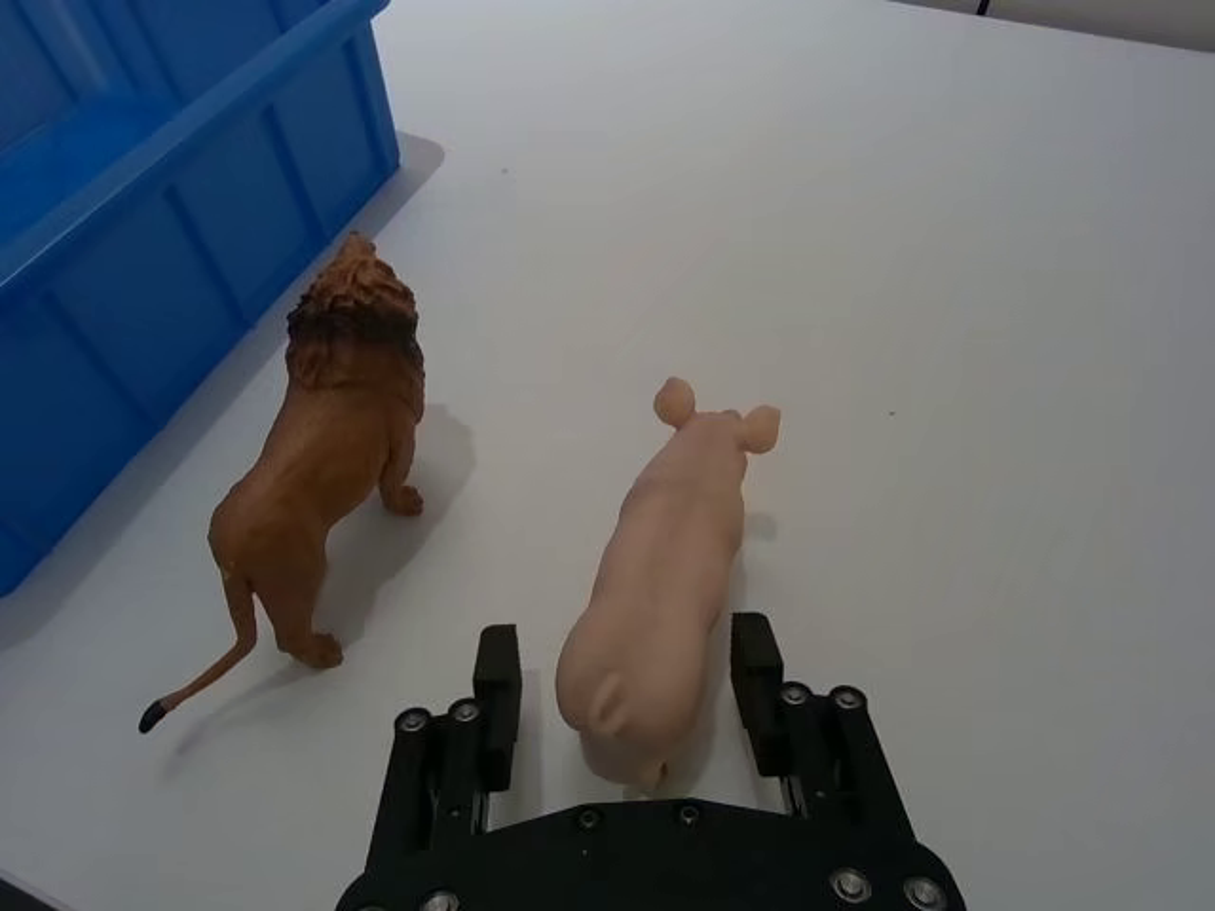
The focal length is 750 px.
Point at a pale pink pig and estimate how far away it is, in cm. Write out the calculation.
Location: (667, 551)
Opposite edges: (601, 566), (724, 603)
Apparent size = sqrt((724 - 601)**2 + (603 - 566)**2) = 128 px
Actual size ~ 2.9 cm
Distance from the camera = focal length * actual size / apparent size = 750 * 2.9 / 128 = 17.0 cm
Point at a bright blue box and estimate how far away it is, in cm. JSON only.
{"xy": [171, 211], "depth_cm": 21.0}
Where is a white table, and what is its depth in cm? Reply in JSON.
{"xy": [950, 287], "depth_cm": 27.1}
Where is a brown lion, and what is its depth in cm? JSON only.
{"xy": [335, 456], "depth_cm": 17.2}
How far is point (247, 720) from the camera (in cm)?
18.0
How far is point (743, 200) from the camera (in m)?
0.302
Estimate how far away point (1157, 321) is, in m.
0.258
